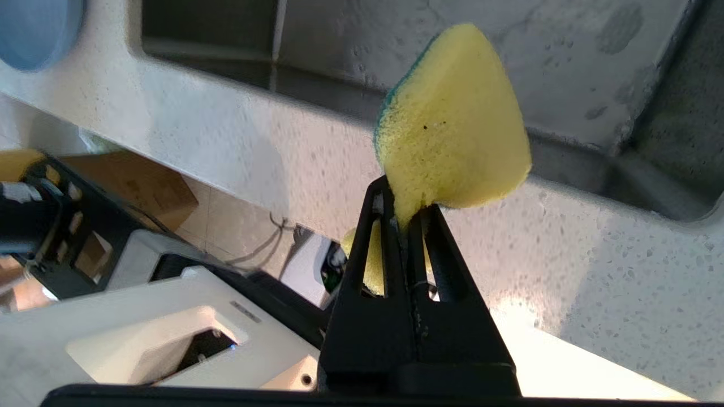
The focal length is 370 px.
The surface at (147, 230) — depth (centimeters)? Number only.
45.3

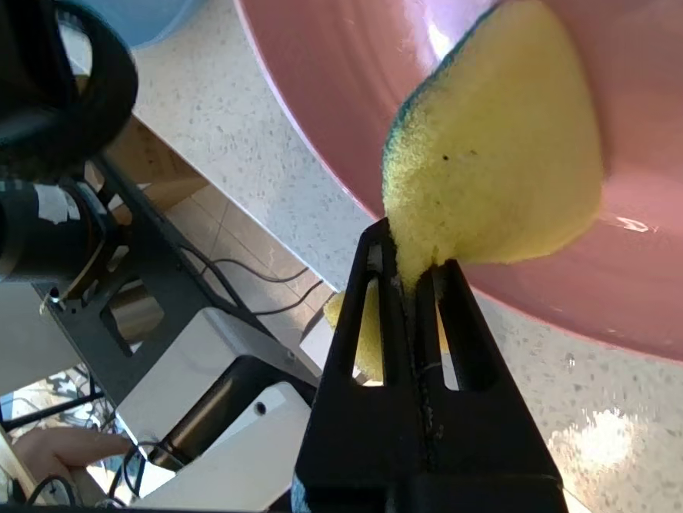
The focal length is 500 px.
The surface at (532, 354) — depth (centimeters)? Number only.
25.2

